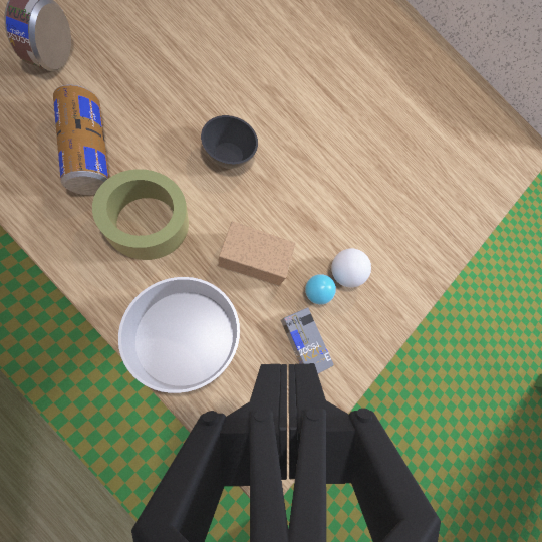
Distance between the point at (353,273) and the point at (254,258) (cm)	14 centimetres
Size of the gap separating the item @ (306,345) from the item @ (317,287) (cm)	1 centimetre
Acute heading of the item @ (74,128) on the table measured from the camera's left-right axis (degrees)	77°
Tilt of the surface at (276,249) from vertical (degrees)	90°
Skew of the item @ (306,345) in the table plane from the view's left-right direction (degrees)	67°
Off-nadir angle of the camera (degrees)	19°
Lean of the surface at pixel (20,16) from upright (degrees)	61°
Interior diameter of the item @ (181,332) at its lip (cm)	12 centimetres
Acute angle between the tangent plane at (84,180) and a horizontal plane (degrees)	88°
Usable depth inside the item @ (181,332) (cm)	6 centimetres
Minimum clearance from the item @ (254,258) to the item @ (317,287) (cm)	3 centimetres
